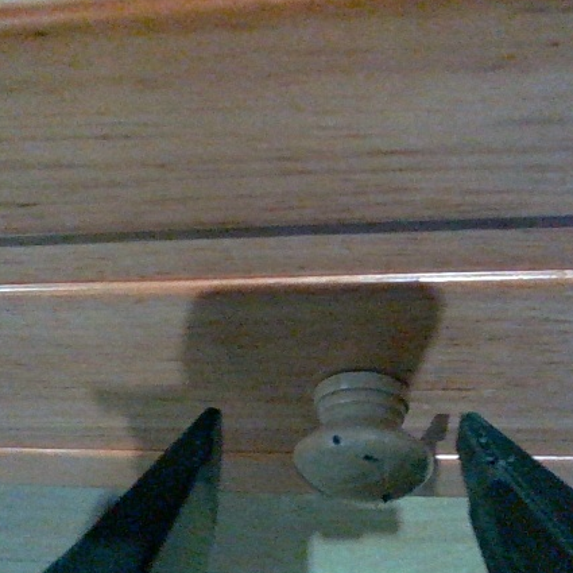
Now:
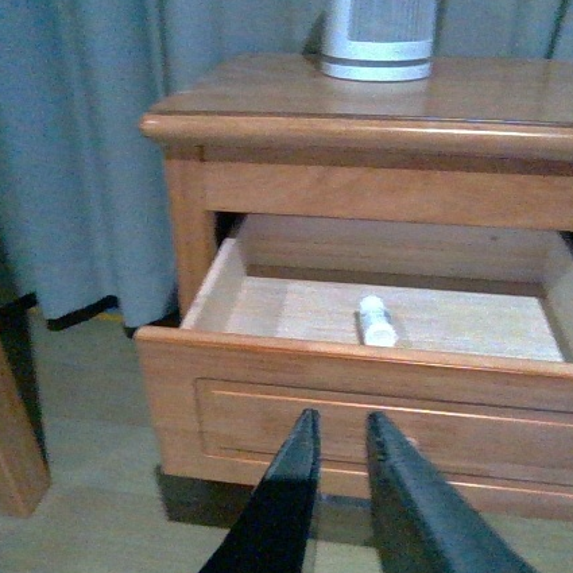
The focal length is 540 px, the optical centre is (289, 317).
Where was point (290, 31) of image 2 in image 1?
out of view
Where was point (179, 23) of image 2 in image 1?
out of view
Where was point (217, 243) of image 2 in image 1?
out of view
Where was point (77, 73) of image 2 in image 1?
out of view
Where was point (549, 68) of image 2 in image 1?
out of view
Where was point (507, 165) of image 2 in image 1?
out of view
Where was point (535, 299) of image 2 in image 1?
out of view
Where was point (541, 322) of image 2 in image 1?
out of view
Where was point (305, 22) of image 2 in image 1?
out of view
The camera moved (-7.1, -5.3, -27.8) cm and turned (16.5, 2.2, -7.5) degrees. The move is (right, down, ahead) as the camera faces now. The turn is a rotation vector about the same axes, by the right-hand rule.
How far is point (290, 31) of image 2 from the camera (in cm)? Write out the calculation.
Same point in image 1: out of view, so can't triangulate
Estimated depth ≈ 76.0 cm
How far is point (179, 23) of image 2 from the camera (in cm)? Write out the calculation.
Same point in image 1: out of view, so can't triangulate
Estimated depth ≈ 69.7 cm
